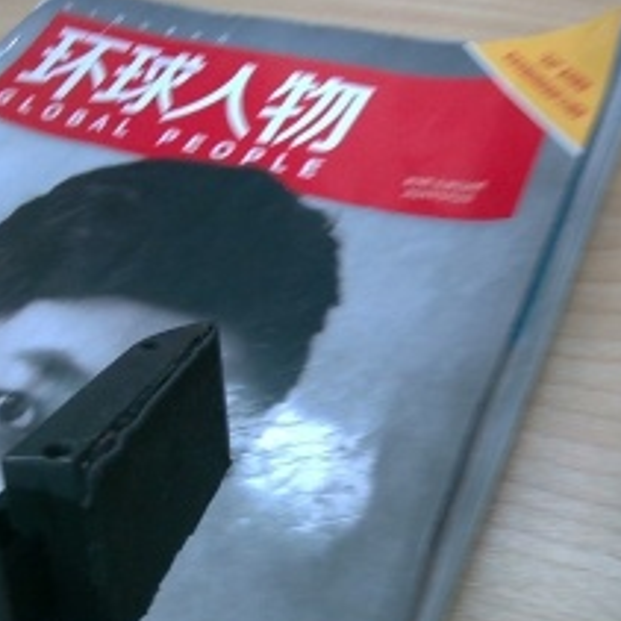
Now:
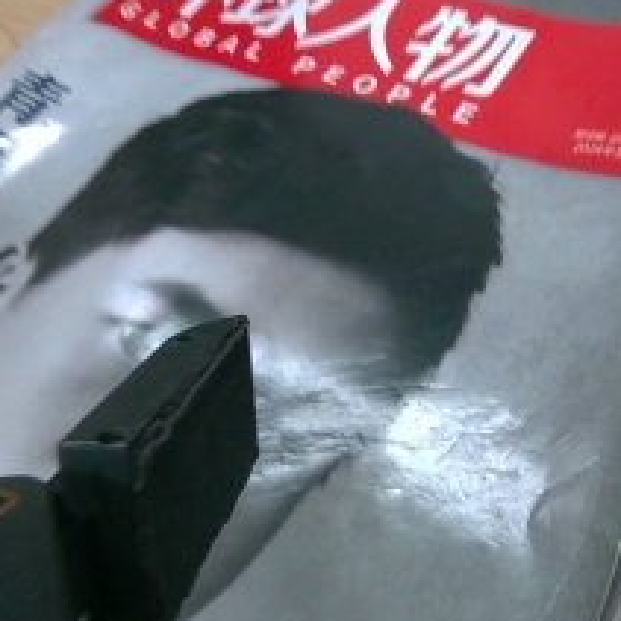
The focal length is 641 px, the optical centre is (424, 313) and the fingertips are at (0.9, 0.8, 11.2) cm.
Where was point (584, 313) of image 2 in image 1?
[407, 344]
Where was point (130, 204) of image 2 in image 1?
[5, 281]
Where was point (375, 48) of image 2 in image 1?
[232, 115]
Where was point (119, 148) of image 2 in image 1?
out of view
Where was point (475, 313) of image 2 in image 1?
[315, 351]
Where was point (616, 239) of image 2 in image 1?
[436, 276]
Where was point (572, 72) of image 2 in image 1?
[404, 124]
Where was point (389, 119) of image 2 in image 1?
[243, 180]
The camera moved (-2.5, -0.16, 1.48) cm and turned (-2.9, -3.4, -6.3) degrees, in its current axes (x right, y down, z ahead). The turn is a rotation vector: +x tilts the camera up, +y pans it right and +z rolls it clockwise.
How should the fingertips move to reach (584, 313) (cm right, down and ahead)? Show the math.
Match in image 1: (407, 344)
Lens distortion: small
Corrected for the turn = (407, 344) rotated by (2.9, 3.4, 6.3) degrees = (443, 312)
Parallax in x = 443 - 584 = -141 px
Pixels from centre = 443 - 424 = 19 px
Depth = (focal length · move right - pixels from centre · move ahead) / parallax = (641 · (-2.5) - 19 · 1.48) / (-141) = (-1602.5 - 28.12) / (-141) = -1630.62 / (-141) = 11.6 cm
Right of the camera = (x - centre x) · depth / focal length = (584 - 424) · 11.6 / 641 = 2.9 cm
Down from the camera = (y - centre y) · depth / focal length = (313 - 313) · 11.6 / 641 = 0.0 cm
From the fingertips = (right, down, depth) - fingertips = (2.9, 0.0, 11.6) - (0.9, 0.8, 11.2) = (2.0, -0.8, 0.4) cm
Between the fingers? maybe
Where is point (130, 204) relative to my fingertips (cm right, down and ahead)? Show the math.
Match in image 1: (5, 281)
Lens distortion: small
Corrected for the turn = (5, 281) rotated by (2.9, 3.4, 6.3) degrees = (63, 208)
Parallax in x = 63 - 130 = -67 px
Pixels from centre = 63 - 424 = -361 px
Depth = (focal length · move right - pixels from centre · move ahead) / parallax = (641 · (-2.5) - (-361) · 1.48) / (-67) = (-1602.5 - (-534.28)) / (-67) = -1068.22 / (-67) = 15.9 cm
Right of the camera = (x - centre x) · depth / focal length = (130 - 424) · 15.9 / 641 = -7.3 cm
Down from the camera = (y - centre y) · depth / focal length = (204 - 313) · 15.9 / 641 = -2.7 cm
From the fingertips = (right, down, depth) - fingertips = (-7.3, -2.7, 15.9) - (0.9, 0.8, 11.2) = (-8.2, -3.5, 4.7) cm
Between the fingers? no
